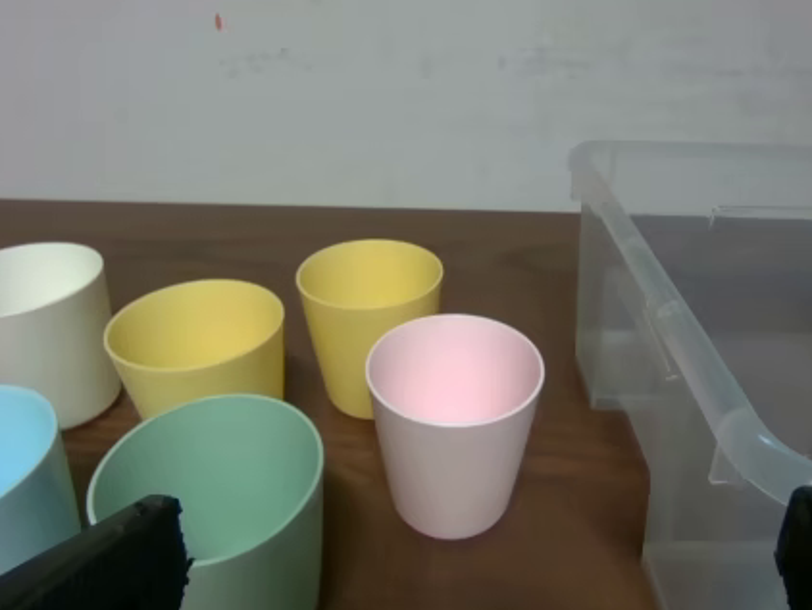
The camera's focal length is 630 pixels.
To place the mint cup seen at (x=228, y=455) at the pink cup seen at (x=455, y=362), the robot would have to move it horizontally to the right in the image.
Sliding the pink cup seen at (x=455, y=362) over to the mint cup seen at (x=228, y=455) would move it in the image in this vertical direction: down.
